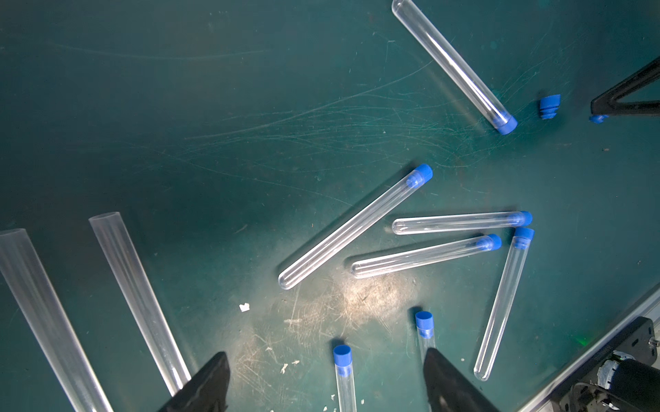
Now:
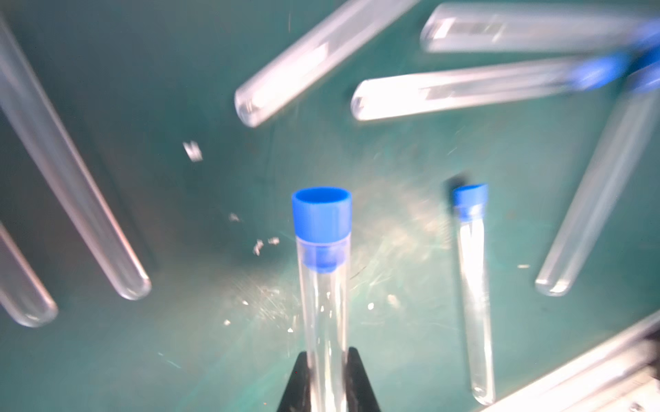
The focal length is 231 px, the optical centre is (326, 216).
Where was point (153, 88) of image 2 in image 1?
[226, 271]
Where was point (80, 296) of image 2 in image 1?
out of view
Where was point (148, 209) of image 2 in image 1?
[211, 349]
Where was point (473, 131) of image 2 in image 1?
[425, 278]
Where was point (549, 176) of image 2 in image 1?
[473, 301]
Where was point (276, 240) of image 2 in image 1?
[297, 361]
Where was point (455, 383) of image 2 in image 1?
out of view
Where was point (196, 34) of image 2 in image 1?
[257, 238]
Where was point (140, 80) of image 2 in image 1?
[218, 267]
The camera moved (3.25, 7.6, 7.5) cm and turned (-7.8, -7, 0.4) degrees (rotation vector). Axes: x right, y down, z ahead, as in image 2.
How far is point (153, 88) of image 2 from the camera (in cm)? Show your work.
In image 1: (226, 271)
Lens distortion: small, but non-square pixels can throw off triangulation
Depth by eye ≈ 11.7 cm
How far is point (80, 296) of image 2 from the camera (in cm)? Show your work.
In image 1: out of view, so can't triangulate
Depth by eye ≈ 13.2 cm
